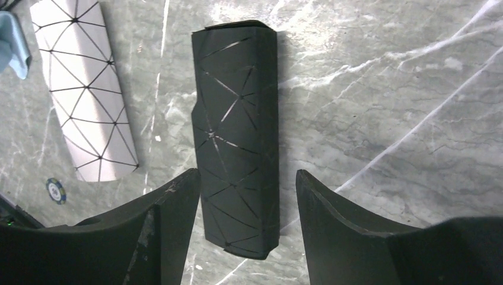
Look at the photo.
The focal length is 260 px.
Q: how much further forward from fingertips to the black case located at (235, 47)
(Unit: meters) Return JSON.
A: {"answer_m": 0.059}
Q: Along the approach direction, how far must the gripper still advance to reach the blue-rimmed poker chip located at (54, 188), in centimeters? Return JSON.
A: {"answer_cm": 9.6}
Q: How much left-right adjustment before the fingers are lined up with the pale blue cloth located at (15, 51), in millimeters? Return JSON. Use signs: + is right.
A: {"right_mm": -285}
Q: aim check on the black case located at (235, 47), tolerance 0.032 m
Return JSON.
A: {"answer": false}
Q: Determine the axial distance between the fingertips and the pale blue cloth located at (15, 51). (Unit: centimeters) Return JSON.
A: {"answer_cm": 19.7}
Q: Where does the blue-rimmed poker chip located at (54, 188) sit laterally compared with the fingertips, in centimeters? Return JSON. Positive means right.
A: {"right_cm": -27.6}
